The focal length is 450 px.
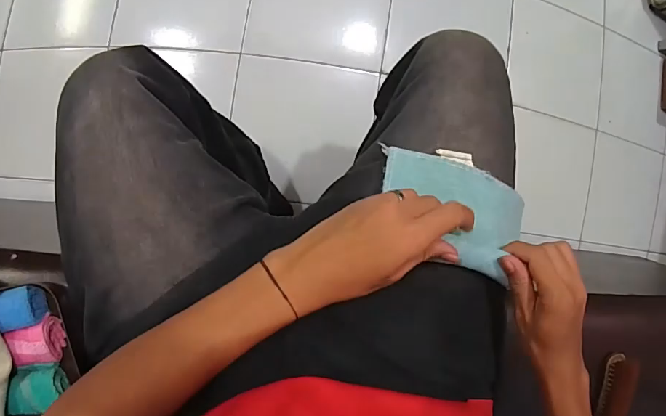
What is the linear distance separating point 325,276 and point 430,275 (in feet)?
0.310

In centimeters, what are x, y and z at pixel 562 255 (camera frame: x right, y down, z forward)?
(19.8, 3.9, 34.9)

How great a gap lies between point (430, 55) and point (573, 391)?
1.171 ft

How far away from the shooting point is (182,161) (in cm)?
39.1

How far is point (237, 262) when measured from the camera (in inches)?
14.27

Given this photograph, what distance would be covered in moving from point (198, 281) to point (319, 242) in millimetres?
108

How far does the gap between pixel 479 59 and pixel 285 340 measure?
1.113 ft

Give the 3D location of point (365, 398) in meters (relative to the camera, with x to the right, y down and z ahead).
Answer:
(0.022, 0.132, 0.290)

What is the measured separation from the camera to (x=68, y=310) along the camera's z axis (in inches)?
15.15

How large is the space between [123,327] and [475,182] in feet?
1.052

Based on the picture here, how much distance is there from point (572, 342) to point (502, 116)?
23.7cm

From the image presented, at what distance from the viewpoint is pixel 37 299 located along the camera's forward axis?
358mm

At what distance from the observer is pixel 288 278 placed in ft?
0.982

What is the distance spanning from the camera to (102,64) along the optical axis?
0.405 metres

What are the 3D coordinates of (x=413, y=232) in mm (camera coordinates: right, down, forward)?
(55, 17, 304)

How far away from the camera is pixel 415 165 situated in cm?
38.1

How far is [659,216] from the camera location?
1121 millimetres

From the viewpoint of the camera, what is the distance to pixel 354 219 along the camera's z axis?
31.3 centimetres
